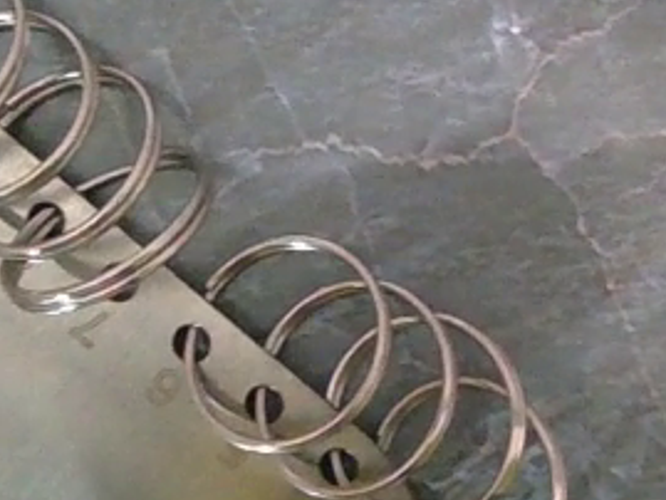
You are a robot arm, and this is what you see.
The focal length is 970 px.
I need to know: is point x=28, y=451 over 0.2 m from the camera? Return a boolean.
false

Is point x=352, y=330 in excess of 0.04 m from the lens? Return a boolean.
true

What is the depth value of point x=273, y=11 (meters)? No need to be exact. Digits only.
0.11

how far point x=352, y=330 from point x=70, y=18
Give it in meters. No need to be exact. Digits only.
0.05

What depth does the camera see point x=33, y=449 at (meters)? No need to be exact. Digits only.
0.11

